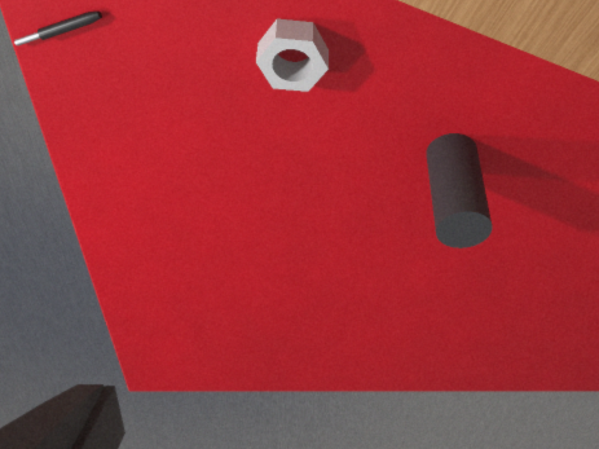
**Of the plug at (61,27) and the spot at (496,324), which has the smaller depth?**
Looks like the plug at (61,27).

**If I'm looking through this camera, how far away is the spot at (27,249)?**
The depth is 185.2 centimeters.

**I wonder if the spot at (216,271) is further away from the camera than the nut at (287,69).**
yes

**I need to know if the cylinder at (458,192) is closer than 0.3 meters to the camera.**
no

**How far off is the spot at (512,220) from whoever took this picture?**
That's 57.7 centimeters.

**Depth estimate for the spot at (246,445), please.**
I'd say 271.7 centimeters.

